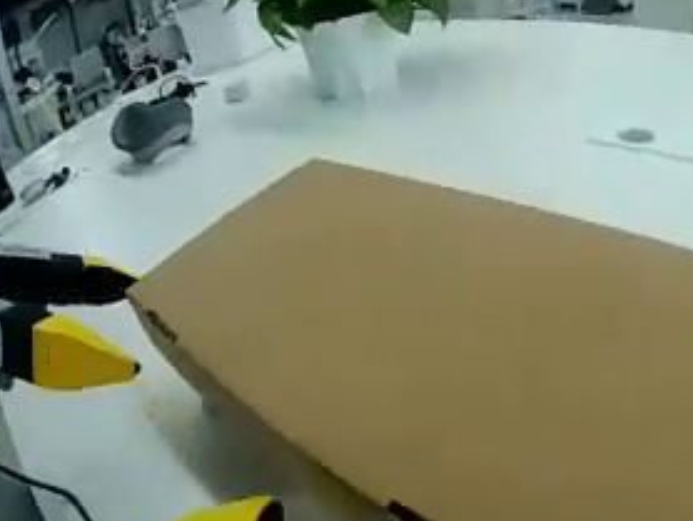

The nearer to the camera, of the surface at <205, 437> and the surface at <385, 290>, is the surface at <385, 290>.
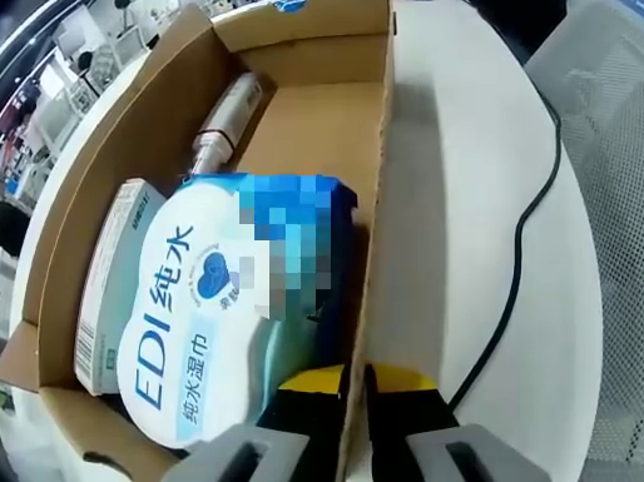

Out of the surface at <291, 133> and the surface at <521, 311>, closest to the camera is the surface at <521, 311>.
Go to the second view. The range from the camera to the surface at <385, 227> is 142 millimetres.
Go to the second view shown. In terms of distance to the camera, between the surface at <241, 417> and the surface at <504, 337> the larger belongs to the surface at <504, 337>.
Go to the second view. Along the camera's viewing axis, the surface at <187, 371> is 74 millimetres out.
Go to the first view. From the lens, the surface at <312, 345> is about 199 millimetres away.
